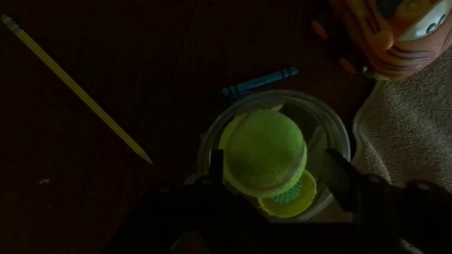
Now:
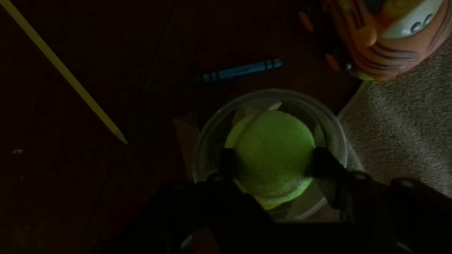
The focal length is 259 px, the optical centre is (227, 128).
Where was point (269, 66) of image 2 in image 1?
[286, 75]
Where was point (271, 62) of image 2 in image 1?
[287, 71]
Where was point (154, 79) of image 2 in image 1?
[175, 98]
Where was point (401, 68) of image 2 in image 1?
[417, 67]
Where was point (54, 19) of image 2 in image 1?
[74, 49]
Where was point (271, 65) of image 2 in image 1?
[287, 73]
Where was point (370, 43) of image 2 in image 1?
[387, 46]
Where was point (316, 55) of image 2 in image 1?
[330, 60]
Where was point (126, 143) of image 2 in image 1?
[151, 162]
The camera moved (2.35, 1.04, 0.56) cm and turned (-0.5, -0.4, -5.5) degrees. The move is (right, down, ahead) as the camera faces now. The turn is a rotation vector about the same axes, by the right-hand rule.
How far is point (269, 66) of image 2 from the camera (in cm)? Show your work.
Same point in image 1: (286, 75)
Lens distortion: small
With the camera's turn undone = (286, 75) rotated by (0.5, 0.4, 5.5) degrees = (293, 79)
Parallax in x = 293 − 269 = 24 px
Pixels from centre = 293 − 227 = 66 px
Depth = (focal length × move right − pixels from centre × move ahead) ÷ parallax = (259 × 2.35 − 66 × 0.56) ÷ 24 = (608.65 − 36.96) ÷ 24 = 571.69 ÷ 24 = 23.8 cm
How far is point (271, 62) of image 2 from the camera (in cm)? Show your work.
Same point in image 1: (287, 71)
Lens distortion: small
With the camera's turn undone = (287, 71) rotated by (0.5, 0.4, 5.5) degrees = (294, 75)
Parallax in x = 294 − 271 = 23 px
Pixels from centre = 294 − 227 = 67 px
Depth = (focal length × move right − pixels from centre × move ahead) ÷ parallax = (259 × 2.35 − 67 × 0.56) ÷ 23 = (608.65 − 37.52) ÷ 23 = 571.13 ÷ 23 = 24.8 cm
